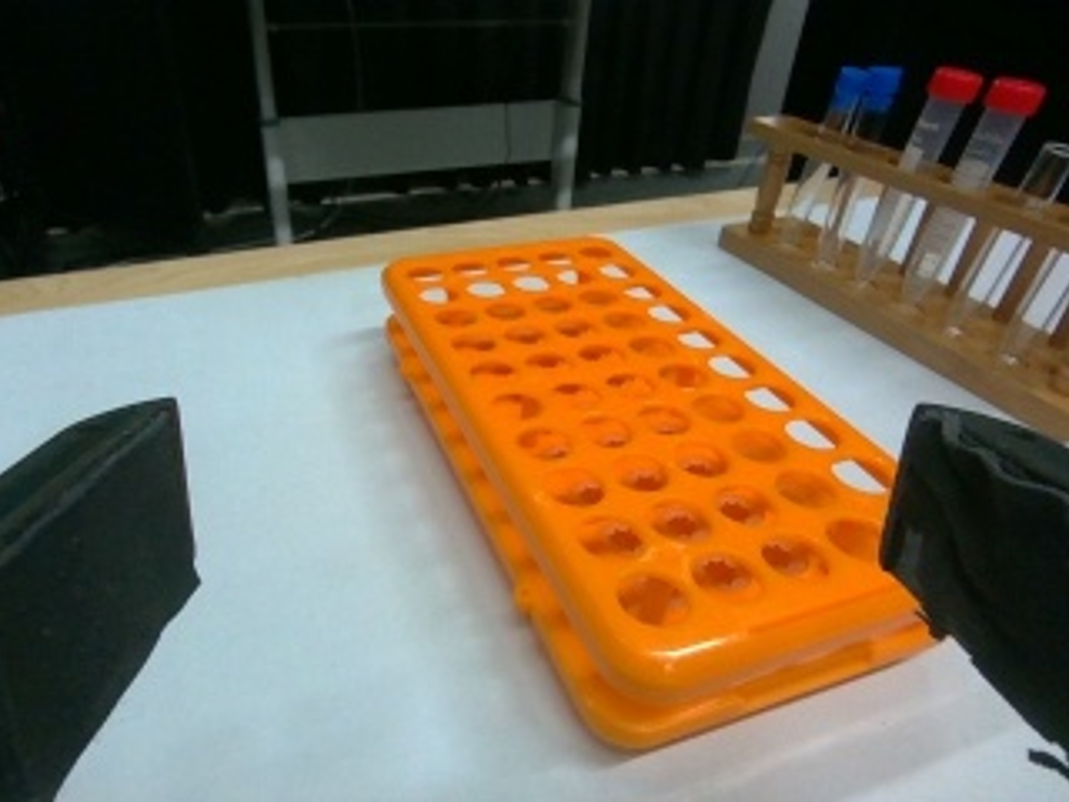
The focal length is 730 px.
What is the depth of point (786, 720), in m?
0.211
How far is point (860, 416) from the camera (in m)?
0.340
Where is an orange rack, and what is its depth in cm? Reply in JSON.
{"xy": [676, 492], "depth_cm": 21.9}
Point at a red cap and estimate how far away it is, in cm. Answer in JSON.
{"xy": [957, 85], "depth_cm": 35.0}
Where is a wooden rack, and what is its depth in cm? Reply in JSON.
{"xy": [1063, 392], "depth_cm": 33.0}
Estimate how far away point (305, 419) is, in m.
0.325
